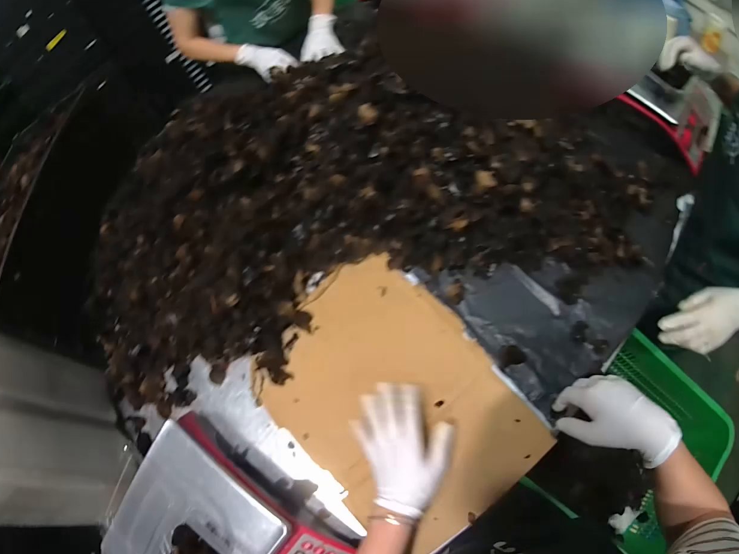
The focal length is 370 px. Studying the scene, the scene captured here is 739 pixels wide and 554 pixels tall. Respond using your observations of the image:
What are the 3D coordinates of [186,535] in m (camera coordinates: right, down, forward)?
(-0.200, 0.279, 0.292)

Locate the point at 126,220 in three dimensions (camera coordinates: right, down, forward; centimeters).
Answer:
(-39.8, -9.9, 50.7)

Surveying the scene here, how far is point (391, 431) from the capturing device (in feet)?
1.277

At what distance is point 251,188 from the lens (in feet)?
1.855

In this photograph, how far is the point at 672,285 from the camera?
0.526 metres

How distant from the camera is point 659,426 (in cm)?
24.9

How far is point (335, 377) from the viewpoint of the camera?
19.10 inches

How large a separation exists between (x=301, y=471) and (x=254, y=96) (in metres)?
0.606

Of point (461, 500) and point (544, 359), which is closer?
point (461, 500)

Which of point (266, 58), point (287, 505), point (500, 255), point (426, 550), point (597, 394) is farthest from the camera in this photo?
point (266, 58)

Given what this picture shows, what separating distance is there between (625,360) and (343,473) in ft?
2.312

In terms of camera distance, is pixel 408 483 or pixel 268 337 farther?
pixel 268 337

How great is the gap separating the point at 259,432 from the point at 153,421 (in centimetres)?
20.4

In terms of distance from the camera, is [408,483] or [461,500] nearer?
[408,483]

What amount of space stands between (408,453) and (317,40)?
82.1 cm

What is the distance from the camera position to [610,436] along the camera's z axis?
0.277 metres

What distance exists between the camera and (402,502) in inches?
13.05

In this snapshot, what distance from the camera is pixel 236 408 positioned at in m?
0.491

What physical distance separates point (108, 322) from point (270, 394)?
1.142ft

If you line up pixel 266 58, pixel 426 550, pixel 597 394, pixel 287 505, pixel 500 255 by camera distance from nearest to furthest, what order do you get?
pixel 597 394 → pixel 426 550 → pixel 287 505 → pixel 500 255 → pixel 266 58

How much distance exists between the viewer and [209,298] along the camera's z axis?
51.0 centimetres

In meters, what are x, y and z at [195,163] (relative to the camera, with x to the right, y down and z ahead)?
(-0.265, -0.178, 0.502)

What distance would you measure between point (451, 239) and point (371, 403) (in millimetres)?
248
